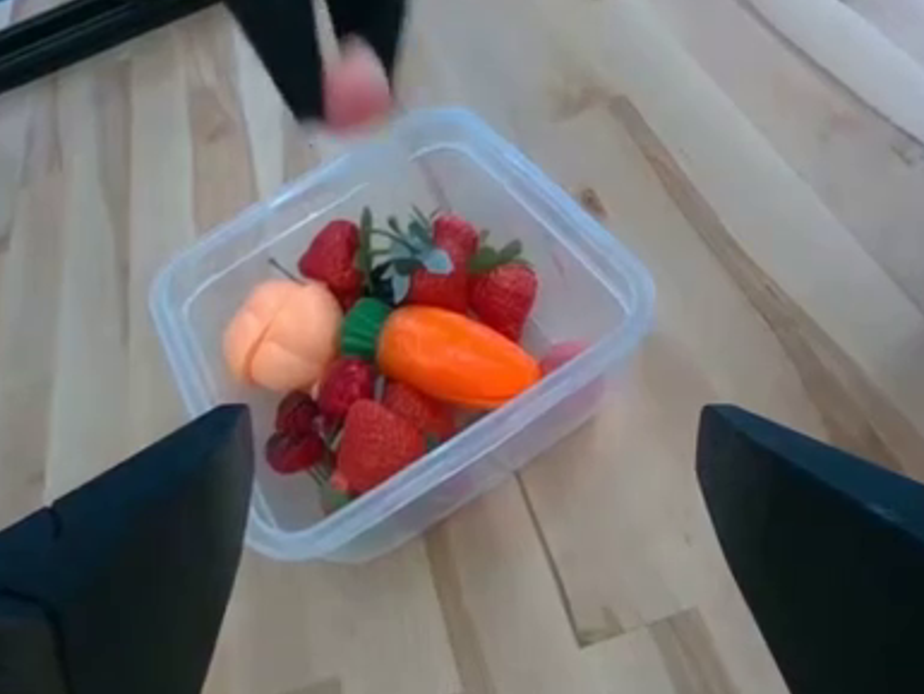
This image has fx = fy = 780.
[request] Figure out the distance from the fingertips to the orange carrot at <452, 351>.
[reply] 21.0 centimeters
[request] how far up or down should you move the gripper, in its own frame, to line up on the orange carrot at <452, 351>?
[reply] 7.3 centimeters down
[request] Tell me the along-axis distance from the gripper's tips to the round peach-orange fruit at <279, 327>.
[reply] 22.1 centimeters
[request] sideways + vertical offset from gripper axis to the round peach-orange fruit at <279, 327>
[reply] 7.5 centimeters to the left and 7.3 centimeters down
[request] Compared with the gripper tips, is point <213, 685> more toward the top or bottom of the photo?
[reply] bottom
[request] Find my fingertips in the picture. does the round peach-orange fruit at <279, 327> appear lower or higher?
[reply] higher
